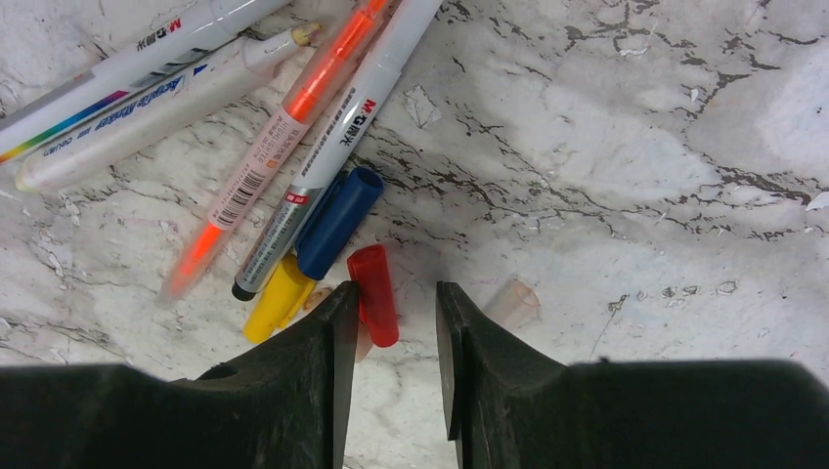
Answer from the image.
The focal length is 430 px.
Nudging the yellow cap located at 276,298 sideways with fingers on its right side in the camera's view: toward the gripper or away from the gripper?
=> away from the gripper
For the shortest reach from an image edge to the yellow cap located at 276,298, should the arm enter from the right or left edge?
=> left
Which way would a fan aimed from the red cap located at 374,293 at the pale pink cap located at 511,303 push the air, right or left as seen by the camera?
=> right
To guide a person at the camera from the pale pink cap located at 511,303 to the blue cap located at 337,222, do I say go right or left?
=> left
